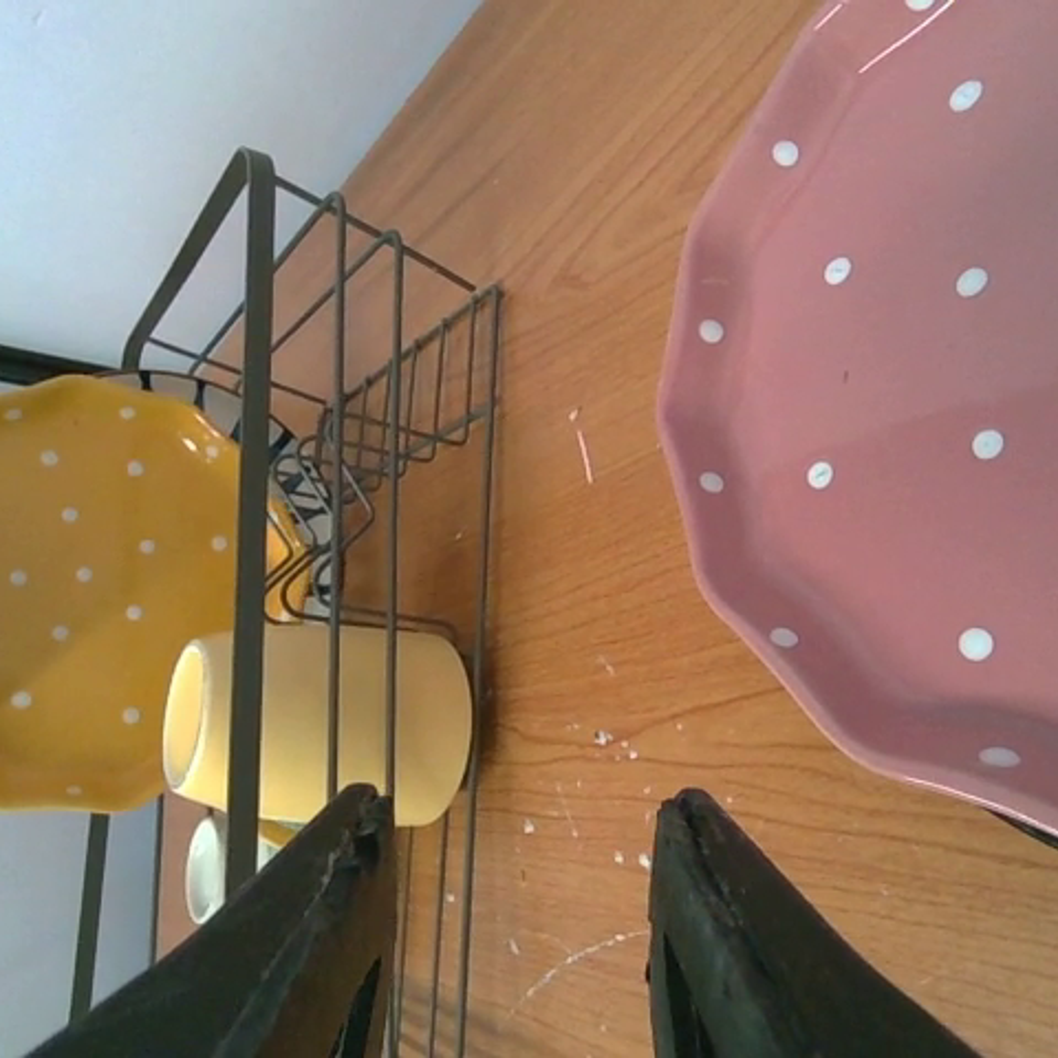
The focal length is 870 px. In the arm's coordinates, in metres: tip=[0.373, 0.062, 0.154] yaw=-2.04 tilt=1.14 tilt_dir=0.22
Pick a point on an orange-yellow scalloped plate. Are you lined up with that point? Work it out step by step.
Orange-yellow scalloped plate: pixel (54, 523)
Going straight down, the gripper lands at: (990, 802)
Error right in the picture ≈ -0.345 m
Error up in the picture ≈ 0.118 m
Picture right, in the arm's axes = (cos(yaw), sin(yaw)) = (cos(-2.04), sin(-2.04)) = (-0.452, -0.892)
Picture up, in the arm's axes = (-sin(yaw), cos(yaw)) = (0.892, -0.452)
Move = error right × picture right + error up × picture up = -0.345 × (-0.452, -0.892) + 0.118 × (0.892, -0.452) = (0.261, 0.254) m
Target = tip + move = (0.373, 0.062) + (0.261, 0.254) = (0.634, 0.316) m
Distance to move = √(0.261² + 0.254²) = 0.364 m
Lined up (within 0.02 m)? 0.364 ≥ 0.02, so no
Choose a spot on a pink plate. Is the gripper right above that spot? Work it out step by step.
Pink plate: pixel (940, 402)
Going straight down, the gripper lands at: (990, 802)
Error right in the picture ≈ -0.004 m
Error up in the picture ≈ 0.081 m
Picture right, in the arm's axes = (cos(yaw), sin(yaw)) = (cos(-2.04), sin(-2.04)) = (-0.452, -0.892)
Picture up, in the arm's axes = (-sin(yaw), cos(yaw)) = (0.892, -0.452)
Move = error right × picture right + error up × picture up = -0.004 × (-0.452, -0.892) + 0.081 × (0.892, -0.452) = (0.074, -0.033) m
Target = tip + move = (0.373, 0.062) + (0.074, -0.033) = (0.447, 0.029) m
Distance to move = √(0.074² + (-0.033)²) = 0.081 m
Lined up (within 0.02 m)? 0.081 ≥ 0.02, so no
